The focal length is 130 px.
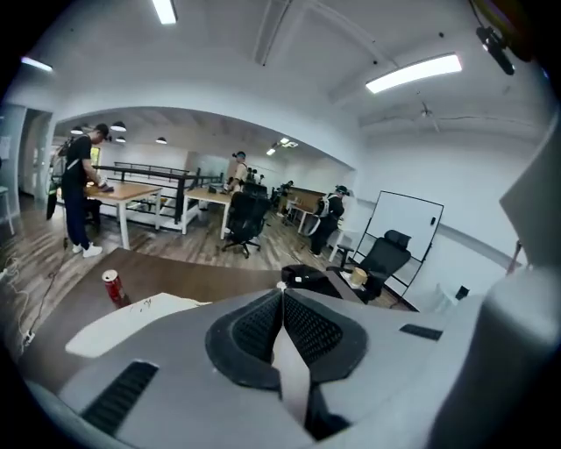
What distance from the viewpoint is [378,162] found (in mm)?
2372

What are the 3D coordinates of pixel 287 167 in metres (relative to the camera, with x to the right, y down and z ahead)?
(0.260, -2.341, 5.241)

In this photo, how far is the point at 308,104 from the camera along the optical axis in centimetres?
197.8

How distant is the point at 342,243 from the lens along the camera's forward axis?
3.105 metres

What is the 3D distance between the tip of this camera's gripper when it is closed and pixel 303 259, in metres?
2.439

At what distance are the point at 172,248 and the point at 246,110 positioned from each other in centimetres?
247.2

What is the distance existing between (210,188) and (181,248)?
4.227 feet

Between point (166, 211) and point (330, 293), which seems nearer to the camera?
point (330, 293)

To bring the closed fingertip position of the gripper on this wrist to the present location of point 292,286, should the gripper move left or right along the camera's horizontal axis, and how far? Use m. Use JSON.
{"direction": "right", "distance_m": 0.042}

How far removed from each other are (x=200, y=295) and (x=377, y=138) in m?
3.911

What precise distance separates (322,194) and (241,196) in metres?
3.133

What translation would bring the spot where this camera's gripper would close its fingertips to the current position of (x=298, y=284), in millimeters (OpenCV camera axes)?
(68, 209, 428)

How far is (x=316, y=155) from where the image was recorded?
181.98 inches

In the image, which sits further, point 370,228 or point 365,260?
point 370,228

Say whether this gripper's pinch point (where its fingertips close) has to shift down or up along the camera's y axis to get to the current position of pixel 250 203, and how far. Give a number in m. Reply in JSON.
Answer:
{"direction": "up", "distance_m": 0.317}

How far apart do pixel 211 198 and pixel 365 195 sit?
3.145 metres

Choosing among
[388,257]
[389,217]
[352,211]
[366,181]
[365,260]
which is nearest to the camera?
[388,257]

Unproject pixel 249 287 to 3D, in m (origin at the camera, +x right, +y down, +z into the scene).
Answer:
(-0.127, 0.256, 0.496)

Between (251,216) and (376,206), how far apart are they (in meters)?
2.322

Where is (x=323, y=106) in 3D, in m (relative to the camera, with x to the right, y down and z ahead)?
(0.841, -2.348, 2.050)

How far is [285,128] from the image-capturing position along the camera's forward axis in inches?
80.67

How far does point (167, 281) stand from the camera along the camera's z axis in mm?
377

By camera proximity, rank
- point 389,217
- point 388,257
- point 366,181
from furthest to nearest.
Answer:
point 366,181
point 389,217
point 388,257

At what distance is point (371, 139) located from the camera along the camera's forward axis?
251.1 cm

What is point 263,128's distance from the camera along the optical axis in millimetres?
2012

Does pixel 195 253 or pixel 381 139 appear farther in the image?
pixel 381 139

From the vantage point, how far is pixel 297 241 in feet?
10.609
